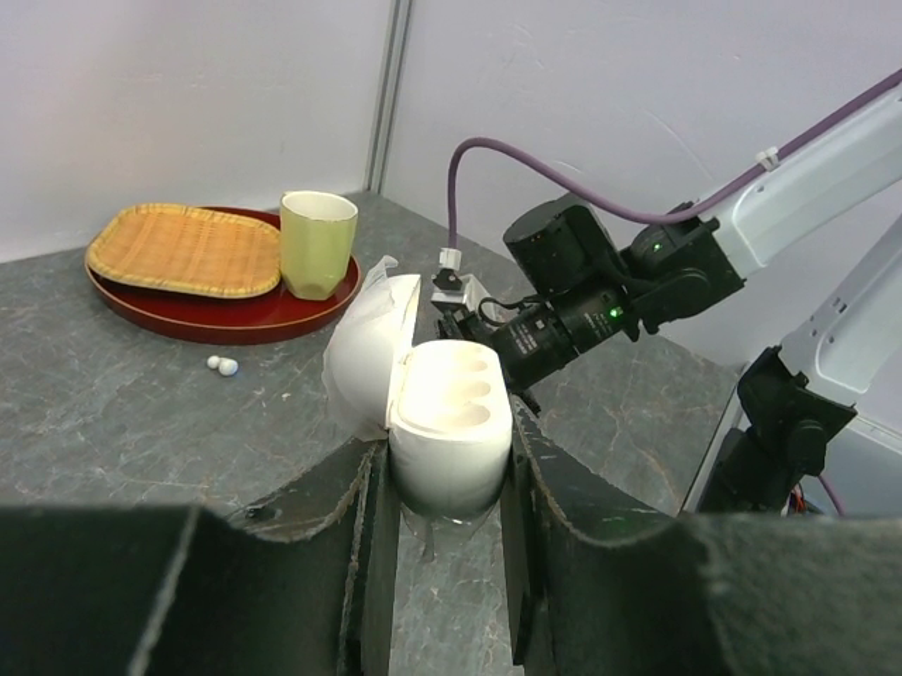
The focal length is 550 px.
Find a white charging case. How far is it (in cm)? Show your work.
Position in the image: (433, 395)
Opposite edges: (350, 307), (500, 488)
Span in pixels = √((500 − 350)² + (488 − 307)²) = 235 px
Real span ≈ 5.4 cm
Depth = focal length × real span / span in pixels = 550 × 5.4 / 235 = 12.6 cm
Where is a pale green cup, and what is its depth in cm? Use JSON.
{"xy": [317, 221], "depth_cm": 58.9}
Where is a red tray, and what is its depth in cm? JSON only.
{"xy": [271, 317], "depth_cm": 61.3}
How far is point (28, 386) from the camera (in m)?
0.458
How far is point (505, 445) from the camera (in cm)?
11.2
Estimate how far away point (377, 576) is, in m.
0.086
